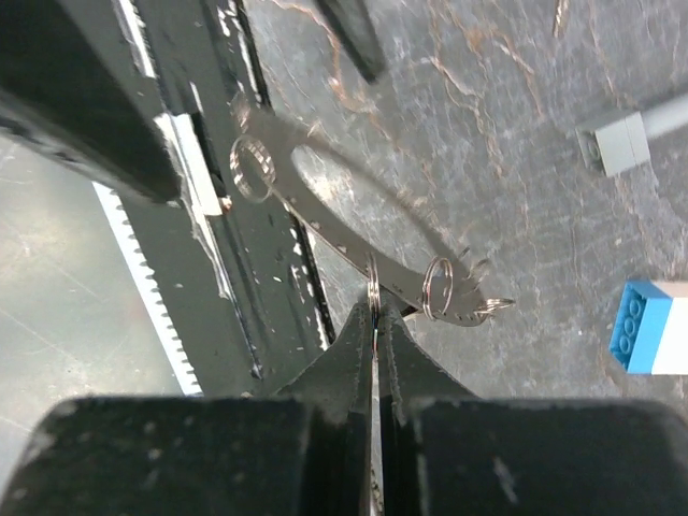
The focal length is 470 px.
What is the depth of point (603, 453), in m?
0.03
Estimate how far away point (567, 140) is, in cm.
31.5
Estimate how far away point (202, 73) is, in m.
0.29
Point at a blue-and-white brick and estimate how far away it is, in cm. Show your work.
Location: (670, 311)
Opposite edges: (654, 373), (678, 281)
Apparent span = √((678 - 654)² + (373 - 281)²) = 95 px
Physical span ≈ 7.1 cm
Distance from the camera = focal length · physical span / apparent span = 470 · 7.1 / 95 = 35.1 cm
